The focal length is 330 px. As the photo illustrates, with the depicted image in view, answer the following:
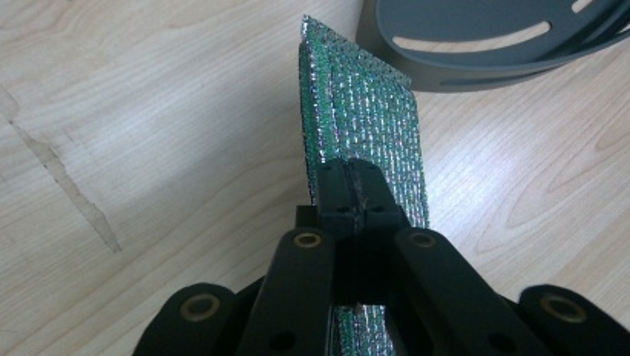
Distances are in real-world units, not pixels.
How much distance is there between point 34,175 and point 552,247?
0.324m

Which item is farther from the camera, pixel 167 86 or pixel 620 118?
pixel 620 118

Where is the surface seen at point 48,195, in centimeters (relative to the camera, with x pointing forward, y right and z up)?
(18.5, -15.0, -1.0)

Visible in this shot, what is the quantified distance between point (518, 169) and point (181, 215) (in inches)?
8.63

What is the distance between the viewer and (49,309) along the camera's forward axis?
18.3 cm

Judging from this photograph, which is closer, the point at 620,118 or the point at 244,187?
the point at 244,187

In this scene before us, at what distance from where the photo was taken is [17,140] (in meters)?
0.185

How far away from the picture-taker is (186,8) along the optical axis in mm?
201

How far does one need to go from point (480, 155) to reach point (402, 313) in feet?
0.585

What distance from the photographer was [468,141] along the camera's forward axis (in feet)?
0.720

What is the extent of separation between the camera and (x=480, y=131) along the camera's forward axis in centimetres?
22.1

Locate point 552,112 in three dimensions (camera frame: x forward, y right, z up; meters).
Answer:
(0.229, 0.165, 0.045)

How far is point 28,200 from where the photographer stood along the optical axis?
184 mm

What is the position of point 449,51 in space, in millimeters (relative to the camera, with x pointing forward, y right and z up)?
(221, 90, 85)

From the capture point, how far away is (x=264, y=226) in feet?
0.656

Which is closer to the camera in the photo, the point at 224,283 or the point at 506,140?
the point at 224,283

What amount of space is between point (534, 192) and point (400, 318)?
199 mm

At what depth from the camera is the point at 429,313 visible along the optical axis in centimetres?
5.7

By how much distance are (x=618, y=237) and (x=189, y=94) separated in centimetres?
30.2

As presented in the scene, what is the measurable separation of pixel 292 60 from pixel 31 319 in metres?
0.208

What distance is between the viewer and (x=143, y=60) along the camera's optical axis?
196 mm
